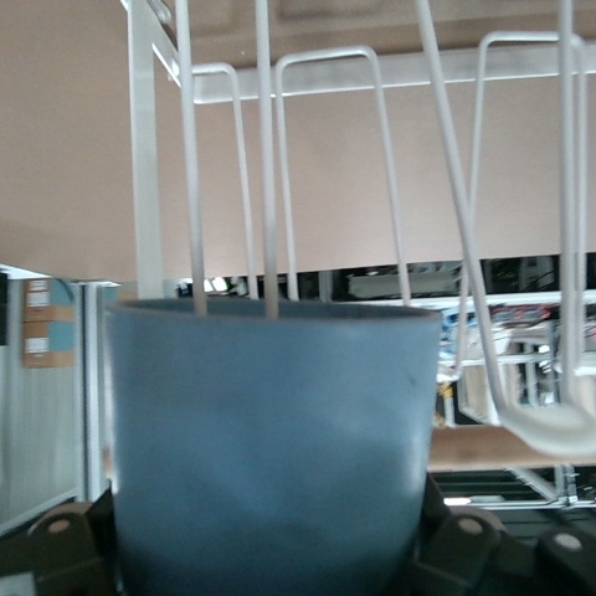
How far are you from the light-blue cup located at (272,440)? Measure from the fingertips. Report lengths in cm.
8.8 cm
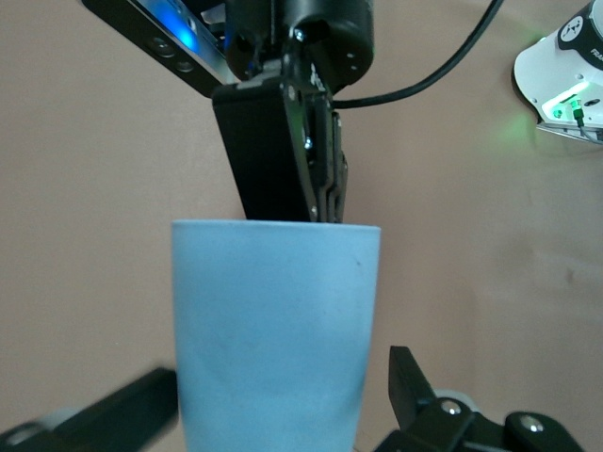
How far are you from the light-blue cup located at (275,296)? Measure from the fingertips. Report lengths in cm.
7.0 cm
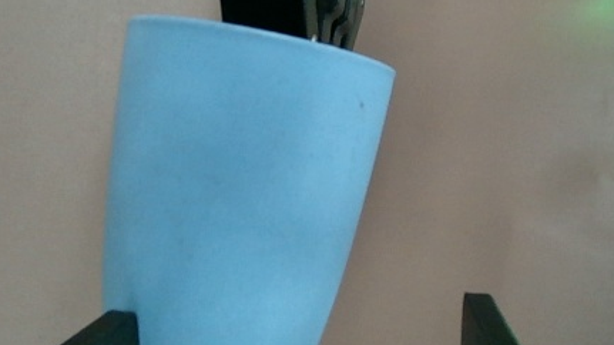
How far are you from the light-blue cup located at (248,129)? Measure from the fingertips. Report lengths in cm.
7.1 cm
